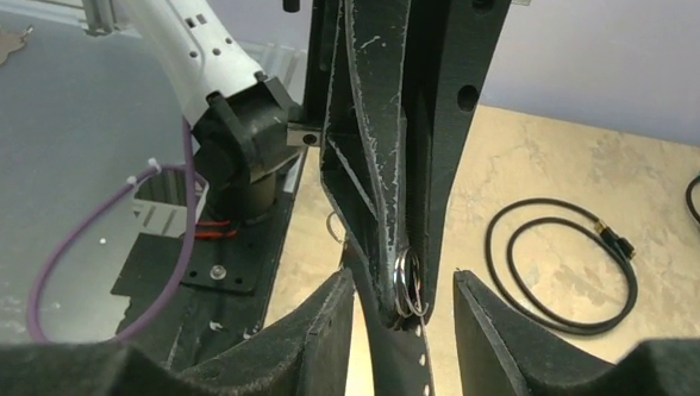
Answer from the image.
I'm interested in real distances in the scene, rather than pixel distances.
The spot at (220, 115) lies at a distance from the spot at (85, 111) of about 274 mm.
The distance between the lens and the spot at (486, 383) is 81 mm.
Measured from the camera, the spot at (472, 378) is 98 mm away.
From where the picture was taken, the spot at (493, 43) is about 171 mm away.
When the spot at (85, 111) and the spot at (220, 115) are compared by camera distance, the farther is the spot at (85, 111).
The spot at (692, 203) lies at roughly 629 mm from the camera.
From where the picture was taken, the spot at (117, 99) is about 624 mm away.
